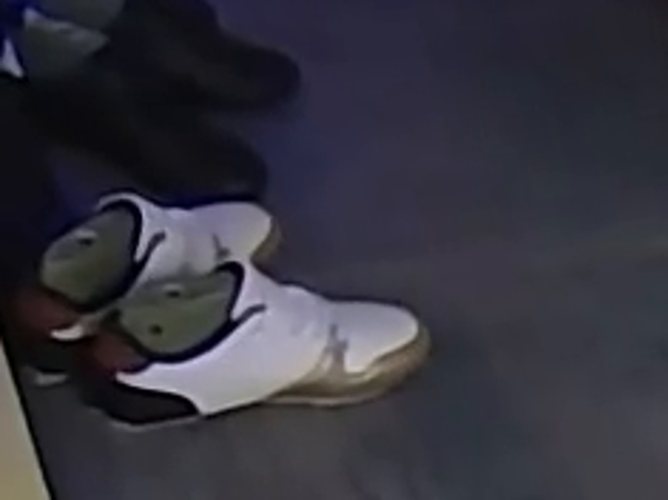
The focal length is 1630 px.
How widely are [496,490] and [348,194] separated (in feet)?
0.969

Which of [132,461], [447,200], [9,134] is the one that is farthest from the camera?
[447,200]

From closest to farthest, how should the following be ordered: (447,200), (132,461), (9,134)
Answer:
1. (132,461)
2. (9,134)
3. (447,200)

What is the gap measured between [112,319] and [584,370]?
326 millimetres

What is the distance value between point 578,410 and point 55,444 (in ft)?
1.090

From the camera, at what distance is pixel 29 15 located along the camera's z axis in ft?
3.716

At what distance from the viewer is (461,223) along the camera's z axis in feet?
3.942

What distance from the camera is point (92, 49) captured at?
112.3cm

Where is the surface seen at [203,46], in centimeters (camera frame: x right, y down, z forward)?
(-9.8, -15.3, 122.7)

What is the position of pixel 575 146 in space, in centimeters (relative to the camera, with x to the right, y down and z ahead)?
(19.3, -8.3, 130.3)

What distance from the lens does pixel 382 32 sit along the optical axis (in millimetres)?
1322

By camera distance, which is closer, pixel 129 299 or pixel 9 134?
pixel 129 299

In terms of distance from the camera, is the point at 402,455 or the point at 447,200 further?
the point at 447,200

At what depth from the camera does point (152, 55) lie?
1.200 meters

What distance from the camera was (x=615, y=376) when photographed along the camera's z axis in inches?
42.25

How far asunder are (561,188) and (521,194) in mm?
37

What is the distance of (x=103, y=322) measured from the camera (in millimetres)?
931

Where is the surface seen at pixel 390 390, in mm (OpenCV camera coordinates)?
(36, 88, 1023)

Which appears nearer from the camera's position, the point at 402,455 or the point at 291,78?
the point at 402,455

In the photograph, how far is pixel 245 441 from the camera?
95.7cm

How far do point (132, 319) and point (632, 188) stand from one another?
49.5 cm

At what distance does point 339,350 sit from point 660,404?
0.221m

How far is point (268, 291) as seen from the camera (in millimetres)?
952
